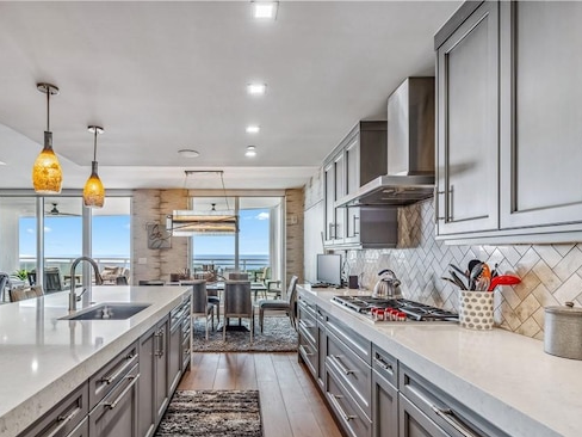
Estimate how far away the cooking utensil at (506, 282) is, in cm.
167.2
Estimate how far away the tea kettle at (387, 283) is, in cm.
296.5
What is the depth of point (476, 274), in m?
1.807
